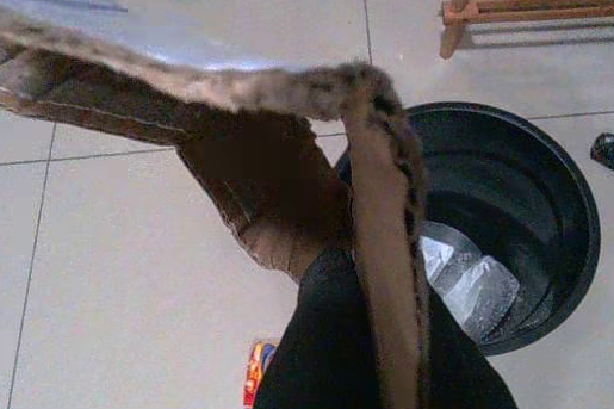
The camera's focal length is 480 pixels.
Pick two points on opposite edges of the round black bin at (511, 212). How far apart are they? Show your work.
True size ≈ 22.3 cm
Endpoints: (468, 104), (557, 324)
Apparent size = √((557 - 468)² + (324 - 104)²) = 237 px
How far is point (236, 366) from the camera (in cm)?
66.1
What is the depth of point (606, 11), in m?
0.75
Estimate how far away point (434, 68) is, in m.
0.78
